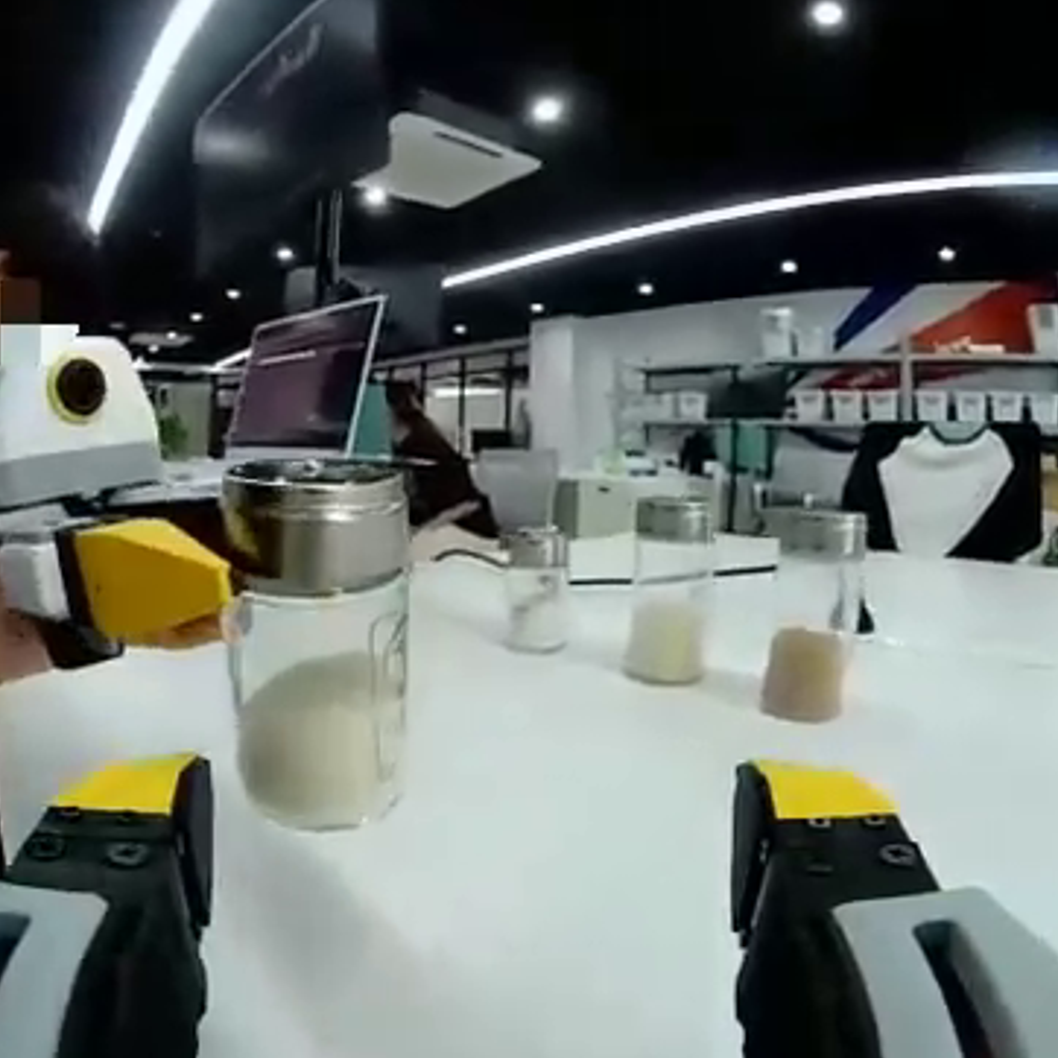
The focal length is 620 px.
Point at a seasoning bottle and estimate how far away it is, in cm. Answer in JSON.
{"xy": [664, 653], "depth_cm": 37.8}
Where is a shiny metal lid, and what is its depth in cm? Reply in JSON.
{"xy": [314, 527], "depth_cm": 12.4}
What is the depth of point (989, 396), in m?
3.431
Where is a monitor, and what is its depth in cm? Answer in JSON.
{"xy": [308, 366], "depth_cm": 88.6}
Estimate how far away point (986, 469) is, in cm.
84.6
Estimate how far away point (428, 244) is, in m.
5.162
